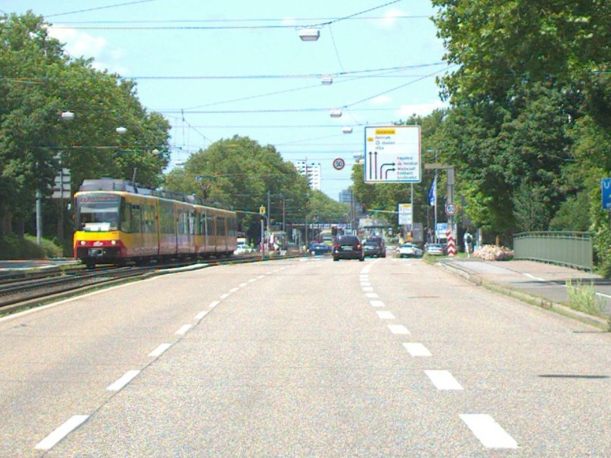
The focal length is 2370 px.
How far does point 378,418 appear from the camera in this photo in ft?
61.0

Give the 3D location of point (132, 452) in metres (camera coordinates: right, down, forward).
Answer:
(-1.16, 1.49, 15.92)

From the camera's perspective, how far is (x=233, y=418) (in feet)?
61.1

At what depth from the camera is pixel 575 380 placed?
23.1 m

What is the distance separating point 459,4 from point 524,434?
41426mm

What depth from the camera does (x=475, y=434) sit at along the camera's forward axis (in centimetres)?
1719

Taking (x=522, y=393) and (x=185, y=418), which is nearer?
(x=185, y=418)

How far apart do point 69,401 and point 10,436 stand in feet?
10.2

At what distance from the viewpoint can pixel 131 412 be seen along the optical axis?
62.8ft

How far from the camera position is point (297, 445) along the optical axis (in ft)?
53.7

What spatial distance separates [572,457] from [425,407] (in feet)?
14.1

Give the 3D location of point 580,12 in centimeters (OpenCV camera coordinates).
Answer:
(648, -507, 5576)

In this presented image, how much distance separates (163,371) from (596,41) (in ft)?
108

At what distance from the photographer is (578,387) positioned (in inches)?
869

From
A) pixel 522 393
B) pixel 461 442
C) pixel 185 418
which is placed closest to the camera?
pixel 461 442

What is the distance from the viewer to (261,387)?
22186 millimetres

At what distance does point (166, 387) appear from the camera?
22.0 meters

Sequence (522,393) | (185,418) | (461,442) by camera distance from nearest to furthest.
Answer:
(461,442) < (185,418) < (522,393)

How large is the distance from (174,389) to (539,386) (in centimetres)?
346

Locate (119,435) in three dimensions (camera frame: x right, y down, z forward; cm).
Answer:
(-134, 148, 1710)

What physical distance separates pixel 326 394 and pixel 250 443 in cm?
456

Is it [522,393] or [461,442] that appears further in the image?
[522,393]
